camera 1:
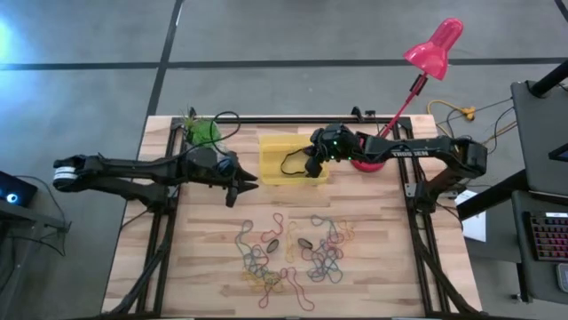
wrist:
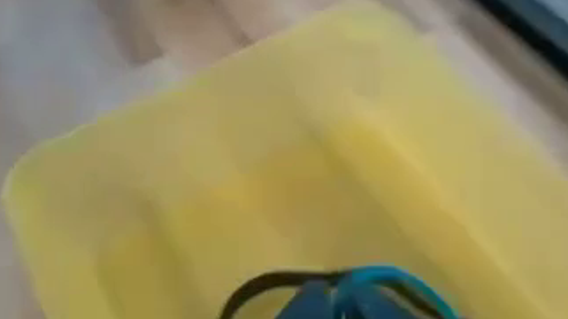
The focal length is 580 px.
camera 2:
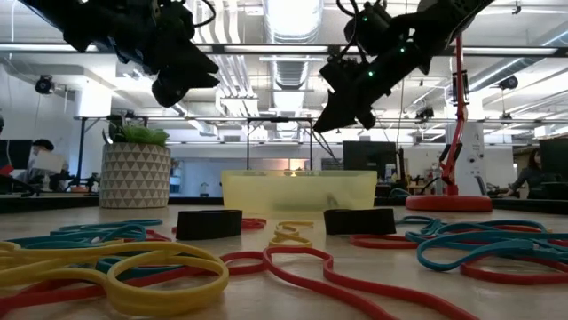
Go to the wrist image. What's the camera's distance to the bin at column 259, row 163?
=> 31.0 cm
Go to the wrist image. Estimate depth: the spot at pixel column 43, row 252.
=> 24.3 cm
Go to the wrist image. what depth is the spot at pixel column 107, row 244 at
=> 29.1 cm
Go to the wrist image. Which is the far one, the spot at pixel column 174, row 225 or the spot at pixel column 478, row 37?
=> The spot at pixel column 478, row 37
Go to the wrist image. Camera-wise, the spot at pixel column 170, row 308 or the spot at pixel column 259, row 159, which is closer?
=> The spot at pixel column 170, row 308
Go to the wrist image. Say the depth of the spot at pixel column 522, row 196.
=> 27.1 cm
